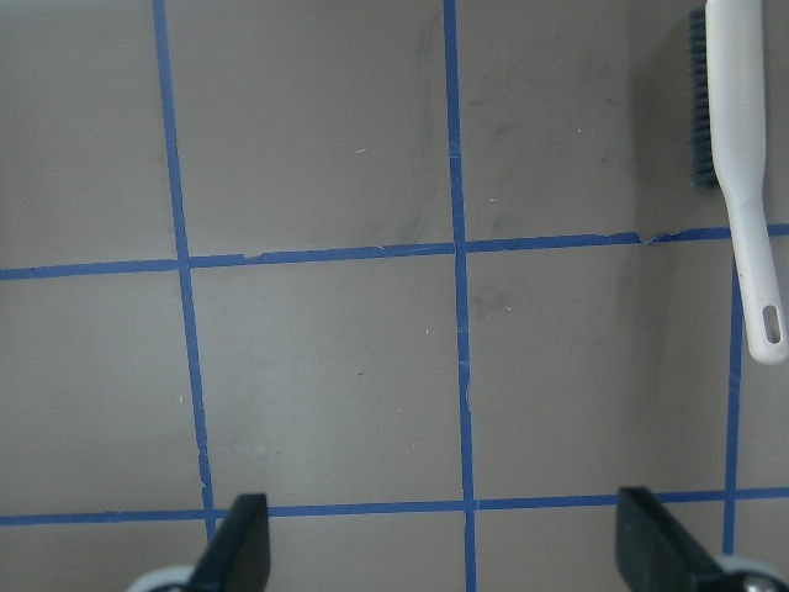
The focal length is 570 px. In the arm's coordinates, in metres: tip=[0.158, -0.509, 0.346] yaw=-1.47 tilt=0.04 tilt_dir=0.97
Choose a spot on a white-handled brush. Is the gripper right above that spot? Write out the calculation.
White-handled brush: pixel (727, 48)
Spot straight below the gripper: (426, 332)
Error right in the picture: about 0.222 m
Error up in the picture: about 0.213 m
Picture right, in the arm's axes = (cos(yaw), sin(yaw)) = (cos(-1.47), sin(-1.47)) = (0.101, -0.995)
Picture up, in the arm's axes = (-sin(yaw), cos(yaw)) = (0.995, 0.101)
Move = error right * picture right + error up * picture up = 0.222 * (0.101, -0.995) + 0.213 * (0.995, 0.101) = (0.234, -0.199) m
Target = tip + move = (0.158, -0.509) + (0.234, -0.199) = (0.392, -0.708) m
Distance to move = sqrt(0.234^2 + (-0.199)^2) = 0.307 m
Lined up (within 0.02 m)? 0.307 >= 0.02, so no
